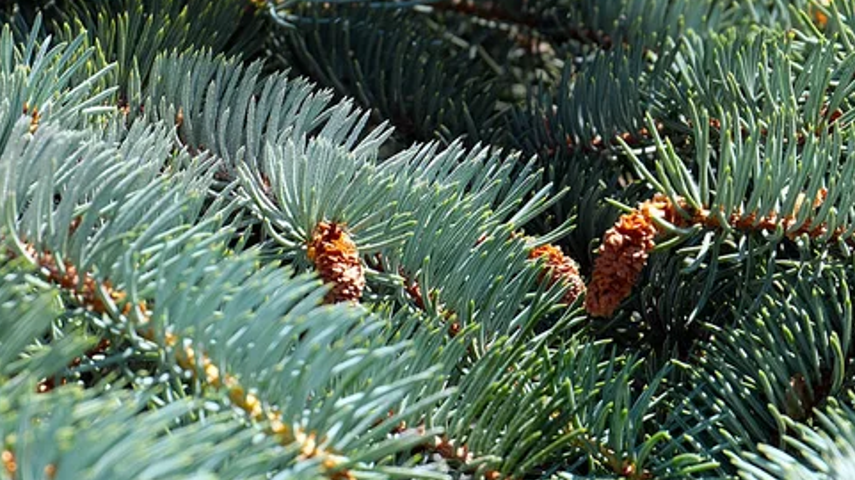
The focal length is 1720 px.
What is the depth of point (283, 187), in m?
0.391
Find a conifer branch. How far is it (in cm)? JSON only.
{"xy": [685, 216], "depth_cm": 39.3}
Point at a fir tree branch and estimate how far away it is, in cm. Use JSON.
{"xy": [183, 358], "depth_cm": 34.4}
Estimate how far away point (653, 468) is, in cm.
37.5
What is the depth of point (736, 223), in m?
0.397
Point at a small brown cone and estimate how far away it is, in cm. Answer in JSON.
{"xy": [624, 256], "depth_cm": 38.8}
